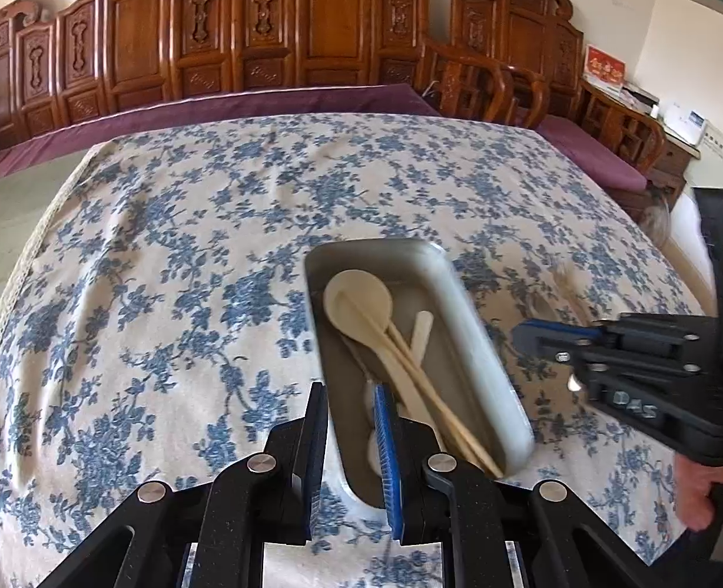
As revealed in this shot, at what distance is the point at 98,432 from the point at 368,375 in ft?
0.738

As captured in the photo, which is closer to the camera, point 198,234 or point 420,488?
point 420,488

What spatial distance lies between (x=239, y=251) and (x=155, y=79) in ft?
3.658

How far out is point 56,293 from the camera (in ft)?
0.955

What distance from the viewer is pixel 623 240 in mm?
482

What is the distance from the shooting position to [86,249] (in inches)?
13.23

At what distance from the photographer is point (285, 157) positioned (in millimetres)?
505

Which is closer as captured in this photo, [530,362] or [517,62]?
[530,362]

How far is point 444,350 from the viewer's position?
304mm

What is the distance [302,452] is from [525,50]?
5.567 ft

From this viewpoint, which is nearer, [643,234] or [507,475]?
[507,475]

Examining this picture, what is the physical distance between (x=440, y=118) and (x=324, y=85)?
2.162 ft

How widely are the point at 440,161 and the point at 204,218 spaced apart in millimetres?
371

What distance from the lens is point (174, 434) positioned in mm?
225

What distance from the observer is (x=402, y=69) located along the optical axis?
1.170 metres

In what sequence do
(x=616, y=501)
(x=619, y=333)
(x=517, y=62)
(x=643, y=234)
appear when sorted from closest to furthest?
(x=619, y=333), (x=616, y=501), (x=643, y=234), (x=517, y=62)

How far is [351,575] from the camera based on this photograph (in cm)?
17.6

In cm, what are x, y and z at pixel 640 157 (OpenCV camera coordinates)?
(114.6, -56.5, 107.7)

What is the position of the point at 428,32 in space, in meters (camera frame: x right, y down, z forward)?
(0.258, -0.987, 1.092)

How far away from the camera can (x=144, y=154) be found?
1.583 feet

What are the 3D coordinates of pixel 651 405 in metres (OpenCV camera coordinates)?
(0.115, 0.043, 0.104)

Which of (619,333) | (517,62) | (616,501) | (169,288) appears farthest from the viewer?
(517,62)

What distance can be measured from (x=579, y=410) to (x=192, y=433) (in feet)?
1.060
